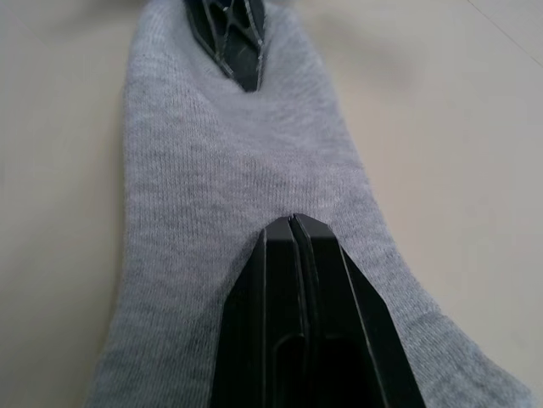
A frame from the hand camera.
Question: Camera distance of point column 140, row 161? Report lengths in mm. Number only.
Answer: 95

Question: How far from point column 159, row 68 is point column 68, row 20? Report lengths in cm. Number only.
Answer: 7.8

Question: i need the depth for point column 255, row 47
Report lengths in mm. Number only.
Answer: 140

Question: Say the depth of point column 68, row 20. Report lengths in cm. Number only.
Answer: 15.4

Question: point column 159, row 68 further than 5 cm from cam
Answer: yes

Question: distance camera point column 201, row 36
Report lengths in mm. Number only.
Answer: 135

